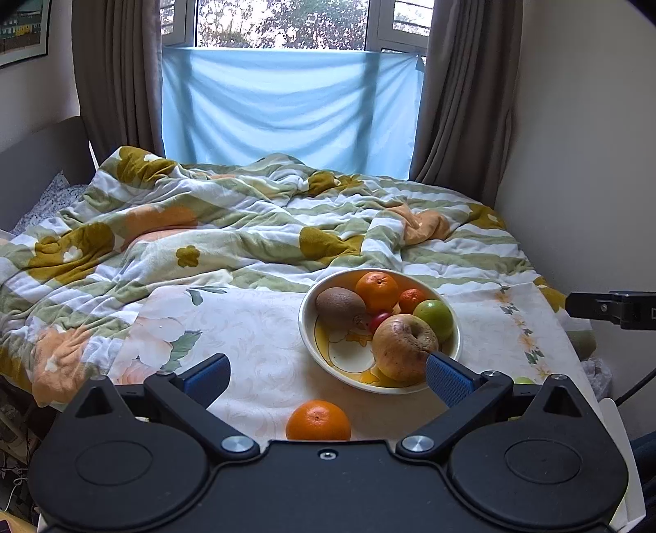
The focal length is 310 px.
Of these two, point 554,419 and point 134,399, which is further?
point 134,399

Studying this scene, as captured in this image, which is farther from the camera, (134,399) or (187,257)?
(187,257)

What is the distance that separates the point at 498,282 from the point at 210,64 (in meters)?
1.510

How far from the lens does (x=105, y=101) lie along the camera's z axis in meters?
0.956

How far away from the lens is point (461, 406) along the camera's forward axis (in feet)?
0.251

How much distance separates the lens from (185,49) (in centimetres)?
101.6

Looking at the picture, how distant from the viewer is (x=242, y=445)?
0.060m

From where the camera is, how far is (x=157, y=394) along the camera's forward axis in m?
0.079

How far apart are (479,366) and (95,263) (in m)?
0.972

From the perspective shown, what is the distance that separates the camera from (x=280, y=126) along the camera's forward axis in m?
1.341

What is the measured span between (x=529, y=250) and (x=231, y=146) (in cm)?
146.4

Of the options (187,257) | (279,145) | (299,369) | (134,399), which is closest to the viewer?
(134,399)

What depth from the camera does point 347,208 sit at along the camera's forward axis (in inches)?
39.87

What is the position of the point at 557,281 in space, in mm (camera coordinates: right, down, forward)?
(824, -18, 873)

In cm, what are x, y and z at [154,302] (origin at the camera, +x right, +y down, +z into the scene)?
(-24.6, 2.3, 38.3)

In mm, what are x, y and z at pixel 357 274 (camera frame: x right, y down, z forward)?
(39, -17, 416)

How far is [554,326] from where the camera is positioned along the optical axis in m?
0.391

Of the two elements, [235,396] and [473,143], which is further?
[473,143]

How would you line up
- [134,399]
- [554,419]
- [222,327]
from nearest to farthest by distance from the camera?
[554,419] < [134,399] < [222,327]

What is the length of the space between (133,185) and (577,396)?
1.164m

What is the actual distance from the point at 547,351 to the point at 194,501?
47.6 centimetres

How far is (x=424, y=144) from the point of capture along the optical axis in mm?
1289

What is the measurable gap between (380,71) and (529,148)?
76.1cm
